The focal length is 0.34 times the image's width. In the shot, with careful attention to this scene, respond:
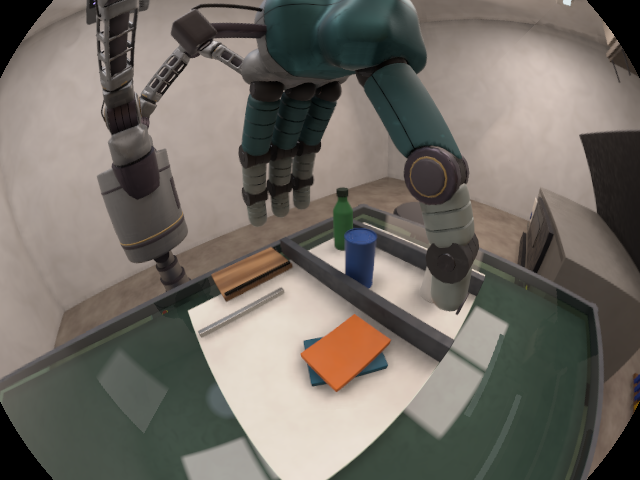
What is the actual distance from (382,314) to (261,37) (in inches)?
16.65

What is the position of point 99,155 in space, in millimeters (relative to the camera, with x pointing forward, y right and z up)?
(1233, -2220, 851)

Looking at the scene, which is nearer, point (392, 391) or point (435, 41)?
point (392, 391)

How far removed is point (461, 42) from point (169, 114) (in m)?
4.409

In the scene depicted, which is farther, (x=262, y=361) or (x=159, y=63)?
(x=159, y=63)

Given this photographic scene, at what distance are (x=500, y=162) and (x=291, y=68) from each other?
3980 mm

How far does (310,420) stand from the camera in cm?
24.2

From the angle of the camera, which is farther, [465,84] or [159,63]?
[465,84]

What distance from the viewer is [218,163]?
2209 mm

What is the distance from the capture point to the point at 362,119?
339.8cm

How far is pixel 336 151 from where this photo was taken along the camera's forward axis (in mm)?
3301

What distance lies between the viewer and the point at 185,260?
211.1cm

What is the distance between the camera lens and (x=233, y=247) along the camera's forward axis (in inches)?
90.17

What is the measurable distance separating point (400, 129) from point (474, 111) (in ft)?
13.161

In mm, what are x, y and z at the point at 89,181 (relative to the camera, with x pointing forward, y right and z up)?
(1236, -2355, 598)

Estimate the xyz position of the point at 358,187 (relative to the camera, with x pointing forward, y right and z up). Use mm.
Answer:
(3847, 707, 964)

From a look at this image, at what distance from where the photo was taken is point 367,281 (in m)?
0.469

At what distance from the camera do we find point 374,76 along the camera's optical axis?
101mm

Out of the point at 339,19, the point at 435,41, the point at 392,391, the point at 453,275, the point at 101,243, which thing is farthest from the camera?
the point at 435,41

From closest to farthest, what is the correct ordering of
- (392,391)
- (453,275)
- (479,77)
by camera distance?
1. (453,275)
2. (392,391)
3. (479,77)

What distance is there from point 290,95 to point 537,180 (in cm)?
400.9

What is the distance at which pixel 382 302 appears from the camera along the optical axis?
37.9cm

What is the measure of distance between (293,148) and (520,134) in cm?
391.6
